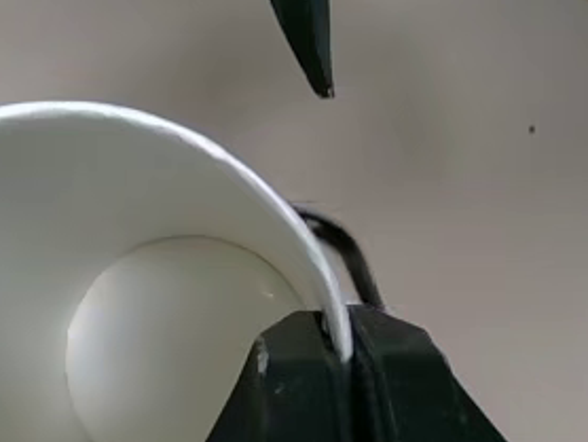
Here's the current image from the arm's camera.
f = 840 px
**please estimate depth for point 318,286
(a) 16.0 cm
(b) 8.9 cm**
b

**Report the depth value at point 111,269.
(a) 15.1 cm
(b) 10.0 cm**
a

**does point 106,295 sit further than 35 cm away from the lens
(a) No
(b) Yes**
a

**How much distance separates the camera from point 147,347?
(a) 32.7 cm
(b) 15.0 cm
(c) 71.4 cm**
b

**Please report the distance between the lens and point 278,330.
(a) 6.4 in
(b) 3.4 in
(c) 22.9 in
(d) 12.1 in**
b

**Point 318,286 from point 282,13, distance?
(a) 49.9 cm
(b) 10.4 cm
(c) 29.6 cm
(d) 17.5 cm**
b

